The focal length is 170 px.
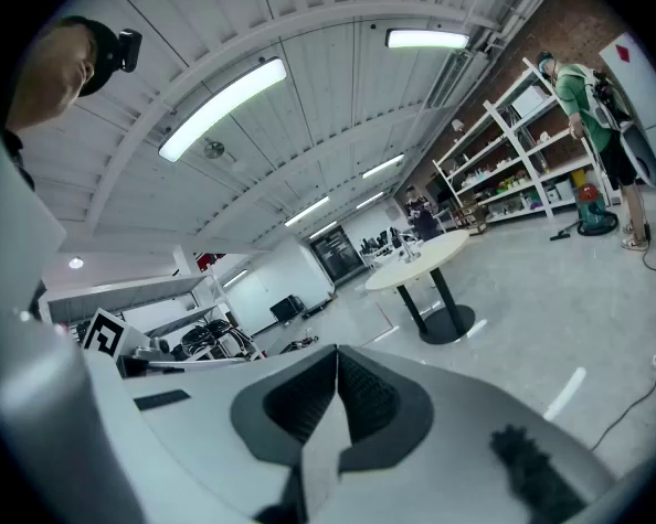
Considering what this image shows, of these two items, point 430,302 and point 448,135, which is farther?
point 448,135

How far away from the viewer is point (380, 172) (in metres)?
4.904

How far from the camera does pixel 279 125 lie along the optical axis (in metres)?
1.778

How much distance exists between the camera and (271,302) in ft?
18.241

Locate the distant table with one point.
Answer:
(419, 265)

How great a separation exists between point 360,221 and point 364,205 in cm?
56.9

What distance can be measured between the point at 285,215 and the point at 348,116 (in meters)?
3.063

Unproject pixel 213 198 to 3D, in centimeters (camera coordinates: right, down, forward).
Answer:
(-183.9, -102.3, 231.4)

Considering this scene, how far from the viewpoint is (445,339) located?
1.170 m

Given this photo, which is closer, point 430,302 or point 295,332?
point 430,302

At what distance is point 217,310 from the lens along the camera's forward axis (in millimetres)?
2360

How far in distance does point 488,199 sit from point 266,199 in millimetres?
4624

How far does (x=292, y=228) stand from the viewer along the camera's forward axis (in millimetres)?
5146

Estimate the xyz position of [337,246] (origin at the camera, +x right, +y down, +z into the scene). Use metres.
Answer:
(0.315, -0.522, 5.575)

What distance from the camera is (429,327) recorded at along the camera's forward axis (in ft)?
4.833

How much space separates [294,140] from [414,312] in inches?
109.65

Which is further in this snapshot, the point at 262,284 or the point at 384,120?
the point at 262,284

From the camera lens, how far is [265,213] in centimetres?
381.8
